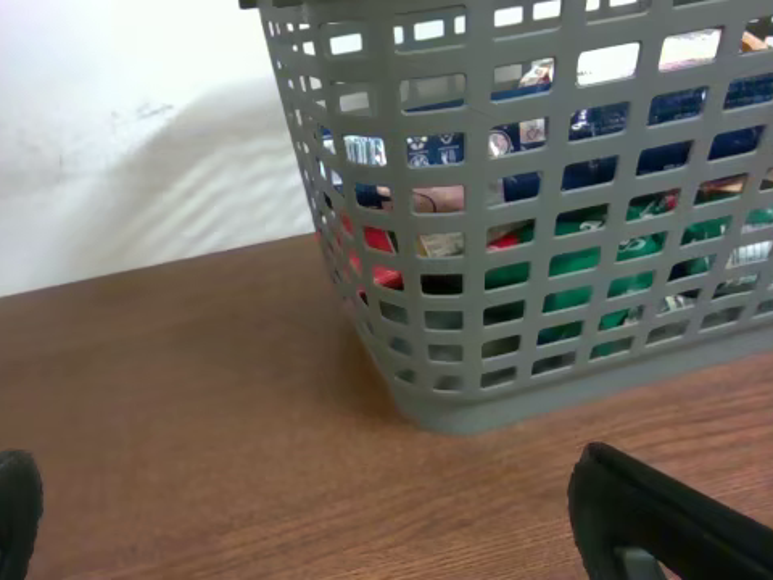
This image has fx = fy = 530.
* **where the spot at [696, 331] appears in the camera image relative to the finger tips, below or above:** Above.
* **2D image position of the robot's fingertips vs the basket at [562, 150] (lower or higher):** Lower.
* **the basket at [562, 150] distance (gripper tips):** 0.185 meters.
